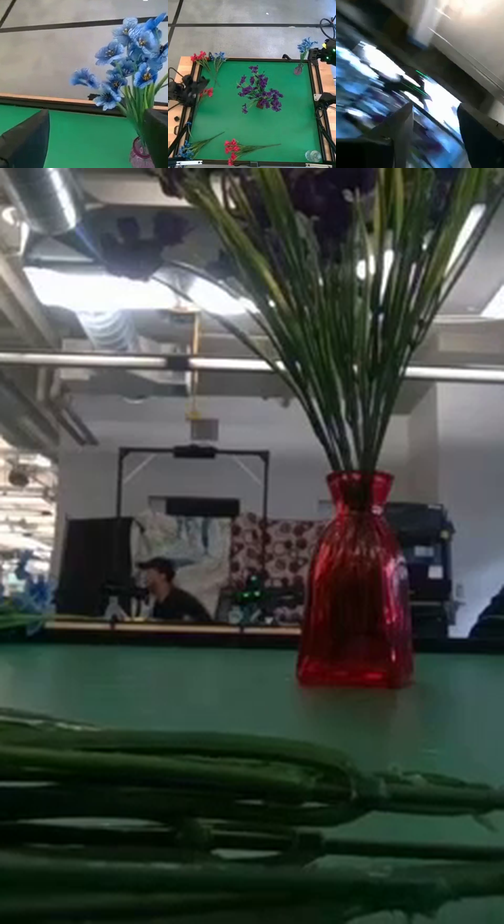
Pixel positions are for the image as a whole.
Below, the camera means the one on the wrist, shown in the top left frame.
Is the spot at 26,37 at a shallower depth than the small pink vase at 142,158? No.
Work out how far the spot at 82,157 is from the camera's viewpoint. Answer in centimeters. 46.5 centimeters from the camera.
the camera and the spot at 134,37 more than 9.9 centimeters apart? Yes.
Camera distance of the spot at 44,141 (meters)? 0.092 meters from the camera.
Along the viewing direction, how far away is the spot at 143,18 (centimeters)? Roughly 181.7 centimeters.
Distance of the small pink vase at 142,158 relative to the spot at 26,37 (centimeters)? Approximately 194.1 centimeters.
